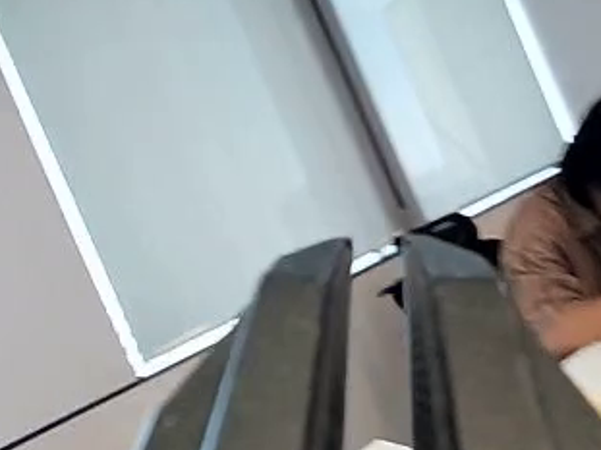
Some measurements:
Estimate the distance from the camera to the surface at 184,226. The surface at 184,226 has a depth from the camera of 187.8 centimeters.
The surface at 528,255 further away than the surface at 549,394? yep
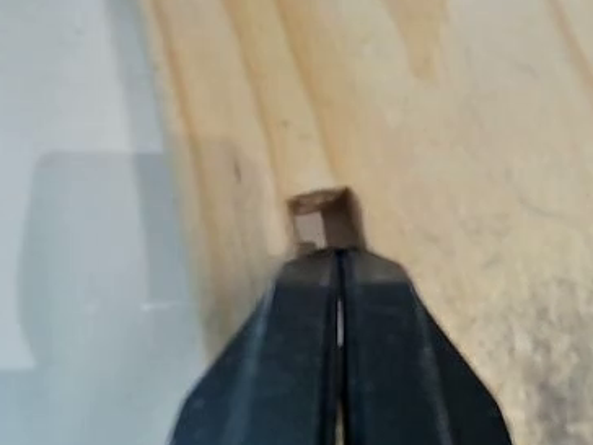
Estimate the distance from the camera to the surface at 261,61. The surface at 261,61 has a depth from the camera of 11.6 centimeters.
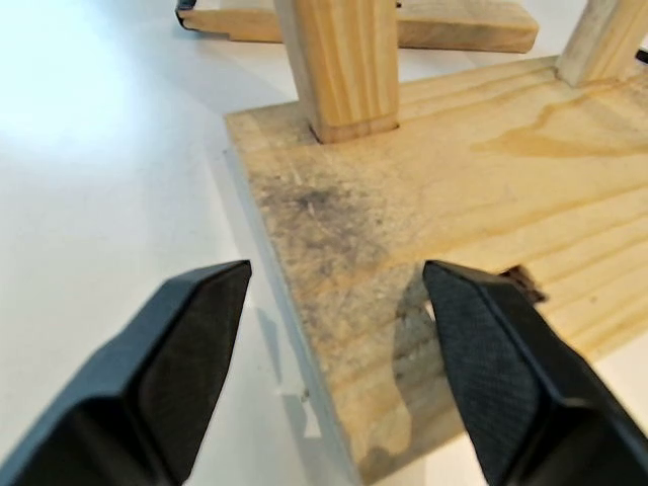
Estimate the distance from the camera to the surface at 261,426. The surface at 261,426 has a depth from the camera of 10.2 centimeters.
